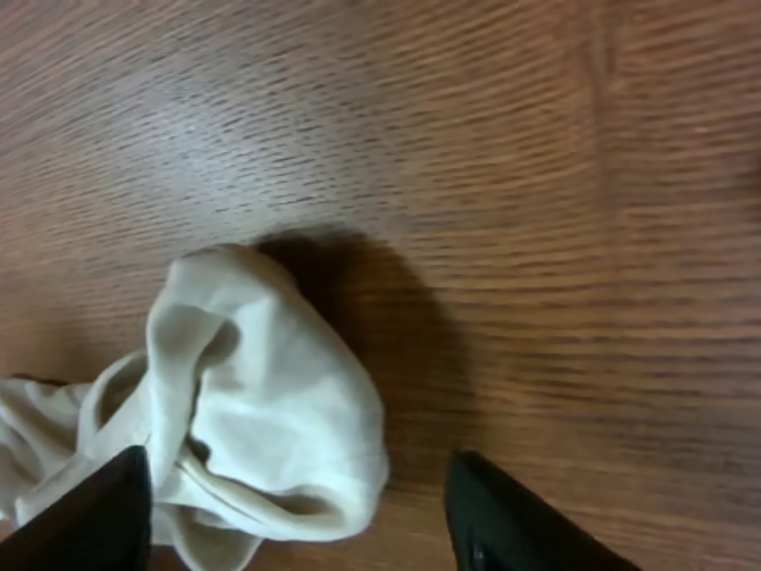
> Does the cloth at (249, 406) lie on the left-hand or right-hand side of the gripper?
Left.
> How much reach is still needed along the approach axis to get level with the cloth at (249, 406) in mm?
33 mm.
